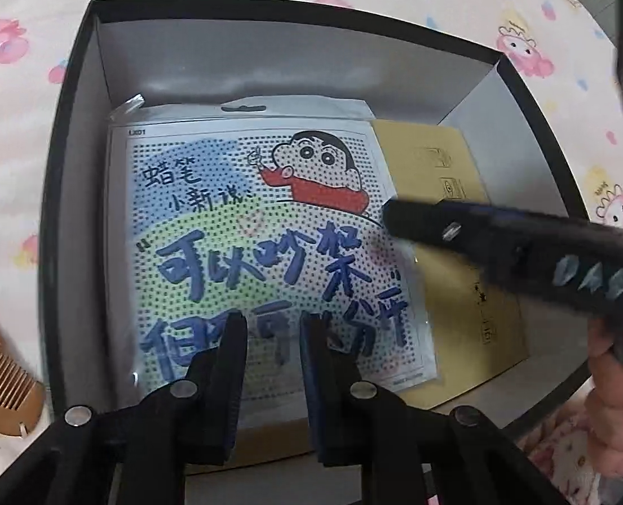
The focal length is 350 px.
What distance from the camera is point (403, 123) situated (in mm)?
257

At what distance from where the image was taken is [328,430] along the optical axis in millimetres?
74

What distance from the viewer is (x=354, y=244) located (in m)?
0.191

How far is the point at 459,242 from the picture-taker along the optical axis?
12.4 cm

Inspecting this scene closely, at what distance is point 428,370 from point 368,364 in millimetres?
43

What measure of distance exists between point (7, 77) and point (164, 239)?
8.24 inches

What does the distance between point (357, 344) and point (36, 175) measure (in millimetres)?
223

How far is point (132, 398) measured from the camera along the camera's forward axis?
0.134 m

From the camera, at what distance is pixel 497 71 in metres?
0.229

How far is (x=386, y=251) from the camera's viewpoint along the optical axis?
19.7 cm

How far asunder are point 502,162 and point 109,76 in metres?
0.296

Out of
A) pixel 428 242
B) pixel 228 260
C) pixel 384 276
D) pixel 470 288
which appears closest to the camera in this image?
pixel 428 242

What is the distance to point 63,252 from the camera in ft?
0.320

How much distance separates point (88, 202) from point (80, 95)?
0.163 ft

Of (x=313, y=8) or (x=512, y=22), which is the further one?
(x=512, y=22)

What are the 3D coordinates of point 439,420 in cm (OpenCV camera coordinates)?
(3.4, 4.3, 7.7)

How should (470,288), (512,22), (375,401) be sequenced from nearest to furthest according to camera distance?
(375,401) → (470,288) → (512,22)

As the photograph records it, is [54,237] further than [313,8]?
No

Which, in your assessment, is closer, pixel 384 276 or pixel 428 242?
pixel 428 242

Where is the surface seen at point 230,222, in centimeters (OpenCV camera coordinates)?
(-4.0, -1.5, 17.1)

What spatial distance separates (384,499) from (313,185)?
16.4cm

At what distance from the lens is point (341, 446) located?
0.070m

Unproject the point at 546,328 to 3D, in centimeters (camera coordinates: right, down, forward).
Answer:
(18.3, 6.0, 21.9)
